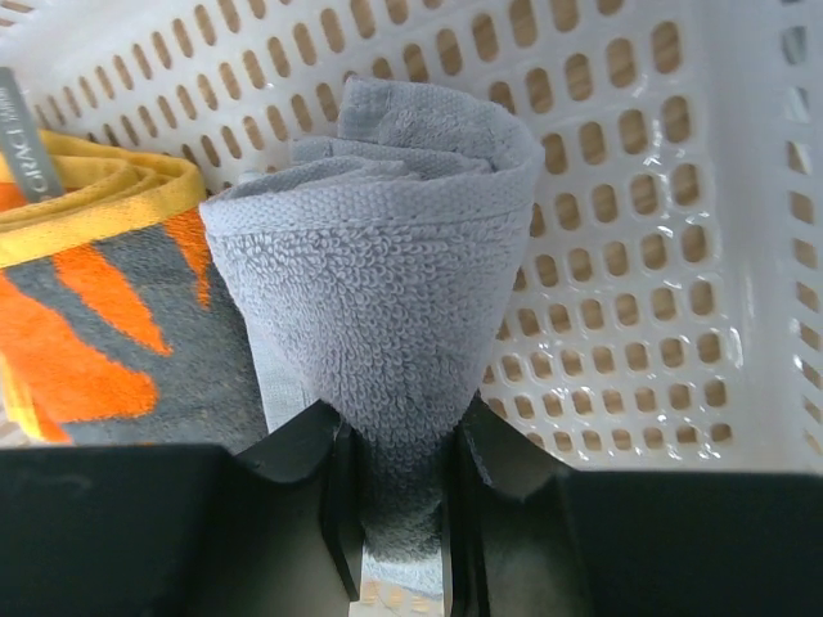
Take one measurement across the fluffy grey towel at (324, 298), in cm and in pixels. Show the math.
Actual span ≈ 5.6 cm
Edge pixels: (217, 267), (489, 346)
Span in the image = √((489 - 217)² + (346 - 267)²) = 283 px
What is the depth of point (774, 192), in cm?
11.3
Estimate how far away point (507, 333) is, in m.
0.163
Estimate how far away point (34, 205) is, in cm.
15.1
